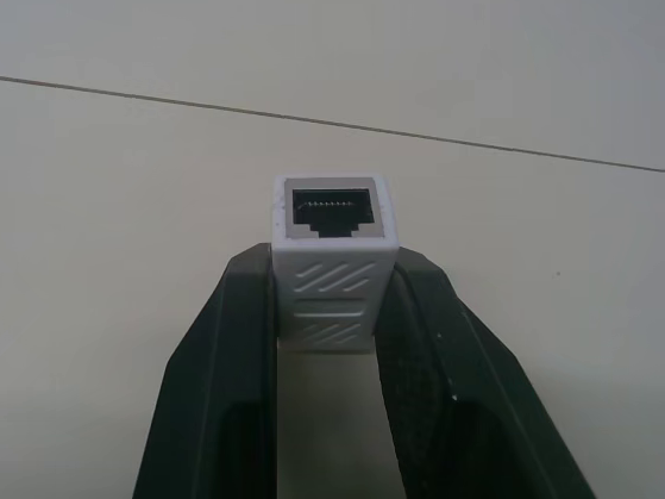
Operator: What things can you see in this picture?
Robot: A small white connector with a socket in its end, held between two dark gripper fingers above a pale surface with a thin line across it.
Operator: Exceeds 2 inches in width: the white coupler at pixel 332,247? Write 1 for yes and 0 for no.
Robot: 0
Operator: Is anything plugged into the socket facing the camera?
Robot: No, it's empty.
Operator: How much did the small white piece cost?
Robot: Can't tell from the photo.
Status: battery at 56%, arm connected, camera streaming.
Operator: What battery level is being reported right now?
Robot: 56%
